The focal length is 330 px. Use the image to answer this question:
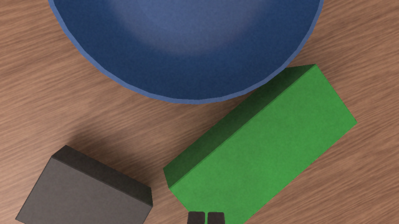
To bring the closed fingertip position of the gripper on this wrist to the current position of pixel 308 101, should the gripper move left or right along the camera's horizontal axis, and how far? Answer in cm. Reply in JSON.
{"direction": "right", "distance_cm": 7.4}

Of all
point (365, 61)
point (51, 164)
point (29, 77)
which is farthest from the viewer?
point (365, 61)

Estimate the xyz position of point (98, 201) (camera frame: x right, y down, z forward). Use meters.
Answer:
(-0.069, 0.062, 0.230)

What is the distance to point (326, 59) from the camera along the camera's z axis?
30.2 centimetres

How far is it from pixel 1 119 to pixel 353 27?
307 millimetres

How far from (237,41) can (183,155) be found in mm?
103

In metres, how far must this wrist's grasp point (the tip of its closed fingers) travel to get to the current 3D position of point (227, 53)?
0.154

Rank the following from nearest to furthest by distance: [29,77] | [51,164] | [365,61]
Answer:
1. [51,164]
2. [29,77]
3. [365,61]

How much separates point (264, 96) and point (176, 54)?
7.7 centimetres

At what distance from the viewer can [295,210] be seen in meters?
0.307

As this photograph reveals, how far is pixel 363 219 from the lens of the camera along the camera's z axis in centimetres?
32.0

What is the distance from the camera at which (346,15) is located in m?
0.302

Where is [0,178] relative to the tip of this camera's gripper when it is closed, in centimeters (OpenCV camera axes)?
(-15.8, 0.5, 11.2)

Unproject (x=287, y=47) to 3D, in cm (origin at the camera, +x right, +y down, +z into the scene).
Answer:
(6.4, -4.6, 24.0)

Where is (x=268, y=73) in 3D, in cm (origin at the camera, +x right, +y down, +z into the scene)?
(4.8, -2.7, 23.2)

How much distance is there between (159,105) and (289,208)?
152 millimetres

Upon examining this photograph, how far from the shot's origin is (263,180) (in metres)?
0.236

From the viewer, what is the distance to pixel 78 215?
8.98 inches

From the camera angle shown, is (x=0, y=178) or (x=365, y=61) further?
(x=365, y=61)

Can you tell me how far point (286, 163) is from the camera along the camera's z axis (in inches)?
9.37

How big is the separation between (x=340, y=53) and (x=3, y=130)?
0.292 m

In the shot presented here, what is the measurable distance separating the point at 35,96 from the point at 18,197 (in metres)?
0.081

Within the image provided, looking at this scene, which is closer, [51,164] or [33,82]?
[51,164]

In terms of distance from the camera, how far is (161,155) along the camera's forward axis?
28.2 centimetres

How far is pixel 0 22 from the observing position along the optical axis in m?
0.253
